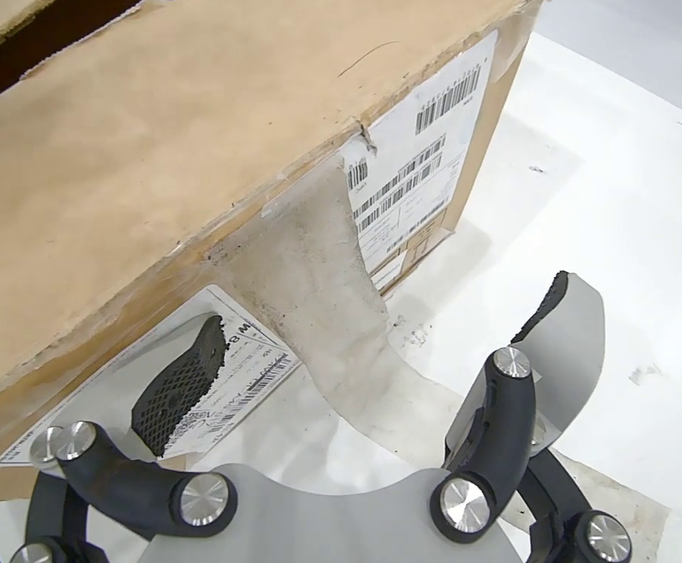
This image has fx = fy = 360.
The white bench @ x=636, y=173 lies at roughly 10.4 inches from the camera.
Comparing the point at x=392, y=427 and the point at x=256, y=186, the more distant object is the point at x=392, y=427.
The point at x=380, y=468 and the point at x=259, y=121 differ in depth, and the closer of them is the point at x=259, y=121.
Comparing the point at x=161, y=146 with the point at x=35, y=550, the object at greater depth is the point at x=161, y=146.
